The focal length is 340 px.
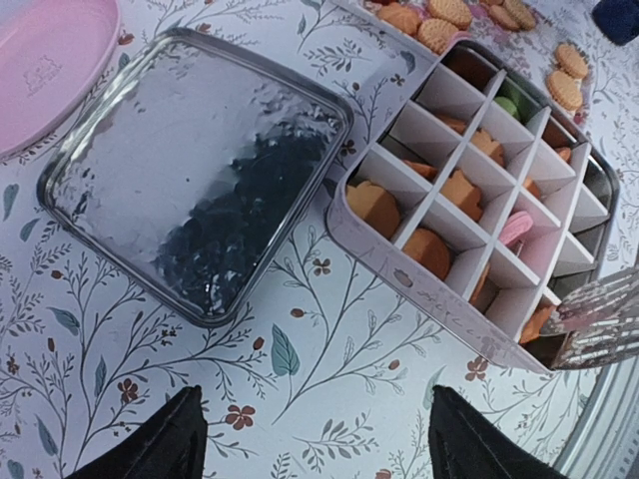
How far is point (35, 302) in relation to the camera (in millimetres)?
185

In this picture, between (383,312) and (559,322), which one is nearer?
(559,322)

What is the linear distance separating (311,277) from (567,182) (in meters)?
0.202

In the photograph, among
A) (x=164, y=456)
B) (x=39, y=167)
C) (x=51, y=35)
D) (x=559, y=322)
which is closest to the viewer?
(x=164, y=456)

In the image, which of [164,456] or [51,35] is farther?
[51,35]

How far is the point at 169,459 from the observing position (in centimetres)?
6.6

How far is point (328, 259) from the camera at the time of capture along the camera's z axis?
21.7 cm

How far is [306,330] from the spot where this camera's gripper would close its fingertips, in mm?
112

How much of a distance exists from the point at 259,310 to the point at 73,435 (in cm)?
16.9

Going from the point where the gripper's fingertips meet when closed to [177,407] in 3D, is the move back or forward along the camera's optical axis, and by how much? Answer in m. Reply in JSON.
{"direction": "back", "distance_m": 0.017}

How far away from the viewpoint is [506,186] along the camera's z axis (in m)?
0.194

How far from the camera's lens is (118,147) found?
21.6 cm

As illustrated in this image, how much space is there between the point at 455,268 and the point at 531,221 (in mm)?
62

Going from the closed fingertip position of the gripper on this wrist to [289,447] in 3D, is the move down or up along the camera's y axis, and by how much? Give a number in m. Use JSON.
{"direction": "down", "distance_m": 0.082}

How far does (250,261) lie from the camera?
0.208m

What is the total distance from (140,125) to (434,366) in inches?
10.66

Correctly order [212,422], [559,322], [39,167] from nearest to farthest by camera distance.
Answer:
[559,322]
[212,422]
[39,167]

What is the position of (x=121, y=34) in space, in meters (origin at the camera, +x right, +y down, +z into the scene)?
(-0.182, -0.187, 0.243)

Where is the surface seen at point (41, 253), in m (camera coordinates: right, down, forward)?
(-0.202, 0.014, 0.194)

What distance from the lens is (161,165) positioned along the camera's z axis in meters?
0.216

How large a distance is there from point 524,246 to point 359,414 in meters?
0.160

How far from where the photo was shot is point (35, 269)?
0.190 metres

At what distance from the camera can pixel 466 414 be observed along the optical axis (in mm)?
73

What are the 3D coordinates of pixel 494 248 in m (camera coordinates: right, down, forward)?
(0.103, 0.008, 0.179)

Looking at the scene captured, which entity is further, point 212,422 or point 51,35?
point 51,35

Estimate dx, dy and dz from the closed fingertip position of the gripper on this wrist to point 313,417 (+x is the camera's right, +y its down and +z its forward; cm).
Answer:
(-0.3, 6.3, 9.9)

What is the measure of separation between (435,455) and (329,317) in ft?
0.423
